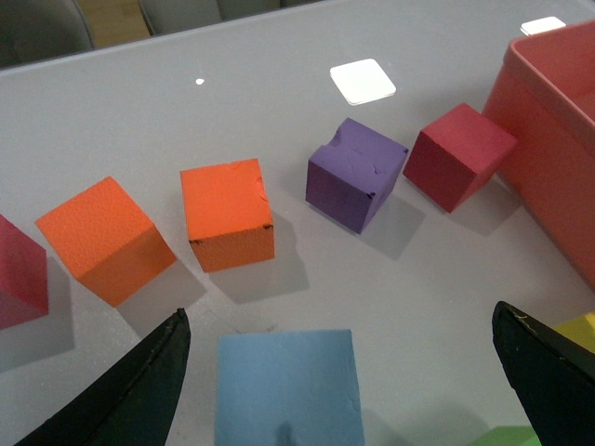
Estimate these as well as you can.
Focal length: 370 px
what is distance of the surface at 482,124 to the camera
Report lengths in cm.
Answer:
Its depth is about 31.5 centimeters.
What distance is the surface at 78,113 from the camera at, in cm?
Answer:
38.6 centimeters or so.
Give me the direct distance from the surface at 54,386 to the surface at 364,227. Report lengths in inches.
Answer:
About 10.4 inches.
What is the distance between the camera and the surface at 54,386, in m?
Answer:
0.259 meters, roughly.
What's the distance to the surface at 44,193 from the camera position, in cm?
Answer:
33.3 centimeters or so.
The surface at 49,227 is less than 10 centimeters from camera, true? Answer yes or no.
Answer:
No.
